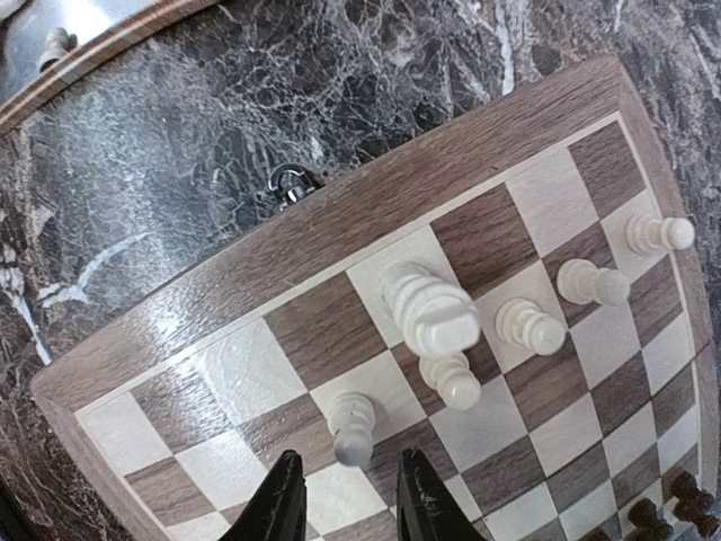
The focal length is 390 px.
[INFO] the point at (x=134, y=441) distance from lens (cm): 12.5
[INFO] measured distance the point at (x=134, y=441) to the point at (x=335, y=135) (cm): 14.2
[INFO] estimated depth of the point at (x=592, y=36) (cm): 14.0
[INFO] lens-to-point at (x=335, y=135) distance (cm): 14.2
